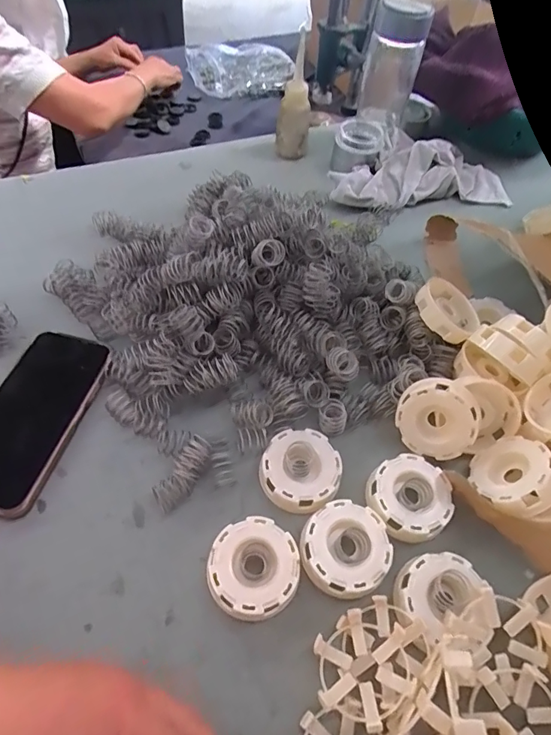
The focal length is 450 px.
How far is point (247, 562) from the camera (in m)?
0.315
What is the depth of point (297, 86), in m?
0.591
